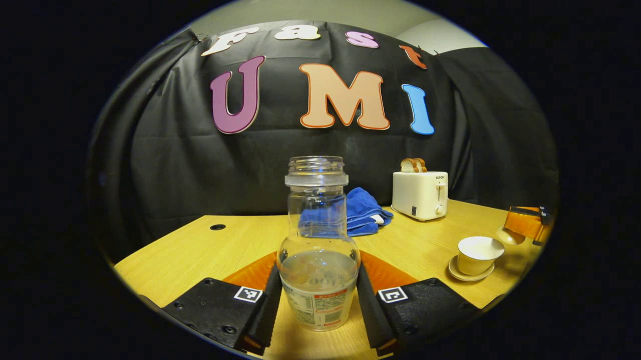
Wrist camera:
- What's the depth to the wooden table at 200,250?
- 264 millimeters.
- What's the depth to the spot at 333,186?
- 95 millimeters.
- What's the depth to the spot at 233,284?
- 69 millimeters.
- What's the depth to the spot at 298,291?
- 85 millimeters.
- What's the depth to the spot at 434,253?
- 226 millimeters.
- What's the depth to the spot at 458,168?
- 588 millimeters.
